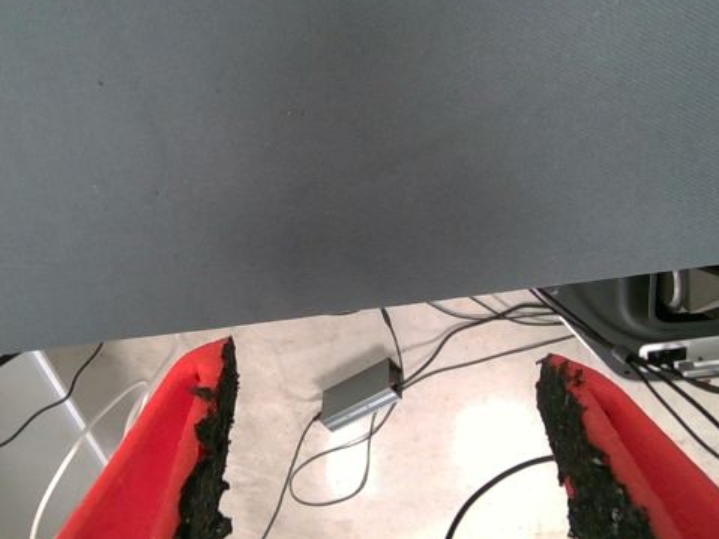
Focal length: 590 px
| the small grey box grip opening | 0.1 m |
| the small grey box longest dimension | 0.2 m |
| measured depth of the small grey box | 1.5 m |
